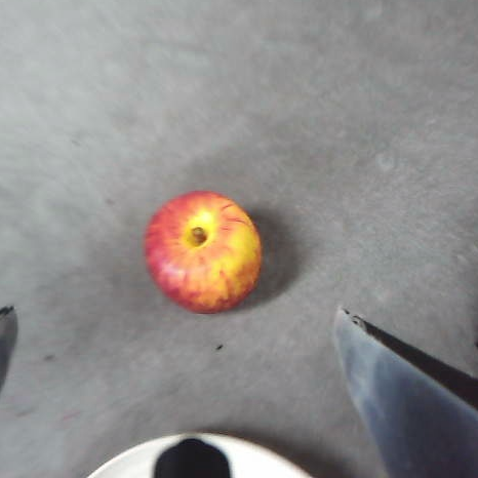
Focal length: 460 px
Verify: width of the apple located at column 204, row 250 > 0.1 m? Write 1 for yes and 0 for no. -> 0
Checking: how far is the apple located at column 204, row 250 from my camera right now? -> 0.257 m
